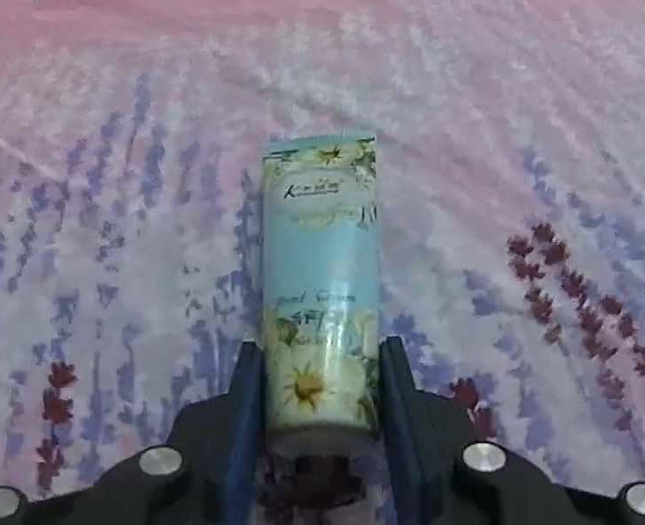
If you stretched a string from point column 480, row 33 straight to point column 365, row 515, how long would it be?
a) 0.317 m
b) 0.216 m
b
How far away does point column 365, row 515 sit from the point where this was shot?
a) 0.181 m
b) 0.115 m
b
how far away is point column 467, row 138 from the camera in this shot
a) 0.190 m
b) 0.103 m
a
I want to know how far point column 480, row 33 is from the camera.
a) 0.348 m
b) 0.515 m
c) 0.235 m
d) 0.762 m
c
Order point column 421, row 369 and point column 204, row 168 by distance to the camera: which is closest?
a) point column 204, row 168
b) point column 421, row 369
b
Point column 264, row 478 is how far from the camera?
a) 0.043 m
b) 0.120 m
c) 0.025 m
d) 0.072 m
b
